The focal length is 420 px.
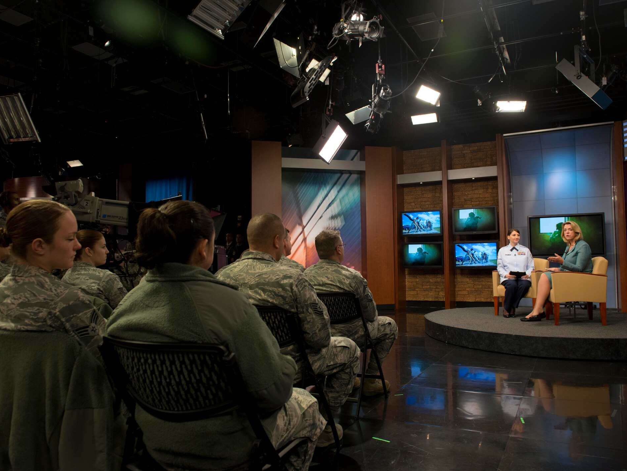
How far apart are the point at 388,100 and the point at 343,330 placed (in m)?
4.28

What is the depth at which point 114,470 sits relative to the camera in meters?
1.28

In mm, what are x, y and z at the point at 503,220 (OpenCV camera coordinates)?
(3675, -290, 8229)

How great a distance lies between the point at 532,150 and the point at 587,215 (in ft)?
5.26

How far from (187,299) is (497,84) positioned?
25.0 ft

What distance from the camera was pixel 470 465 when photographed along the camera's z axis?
6.89ft

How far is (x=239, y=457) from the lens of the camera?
1.18 m

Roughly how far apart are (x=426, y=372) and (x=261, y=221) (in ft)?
8.21

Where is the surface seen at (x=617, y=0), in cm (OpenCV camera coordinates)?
(367, -284, 514)

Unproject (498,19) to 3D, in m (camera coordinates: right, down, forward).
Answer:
(2.58, -3.02, 5.93)

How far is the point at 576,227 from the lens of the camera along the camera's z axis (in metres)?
5.58

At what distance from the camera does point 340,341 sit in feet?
7.62

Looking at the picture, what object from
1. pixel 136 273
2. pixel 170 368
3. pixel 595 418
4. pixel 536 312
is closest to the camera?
pixel 170 368

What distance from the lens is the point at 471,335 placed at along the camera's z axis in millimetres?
4837

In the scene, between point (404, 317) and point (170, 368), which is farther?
point (404, 317)

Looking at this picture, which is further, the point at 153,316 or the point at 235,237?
the point at 235,237

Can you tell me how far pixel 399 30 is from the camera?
19.5 ft

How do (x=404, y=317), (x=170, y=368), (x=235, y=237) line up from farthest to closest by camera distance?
(x=235, y=237), (x=404, y=317), (x=170, y=368)

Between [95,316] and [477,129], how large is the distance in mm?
8812

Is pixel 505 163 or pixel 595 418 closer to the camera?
pixel 595 418

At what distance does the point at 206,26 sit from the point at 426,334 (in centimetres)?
457

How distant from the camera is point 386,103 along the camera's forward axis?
6.24 metres

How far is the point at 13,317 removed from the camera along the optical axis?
4.08ft
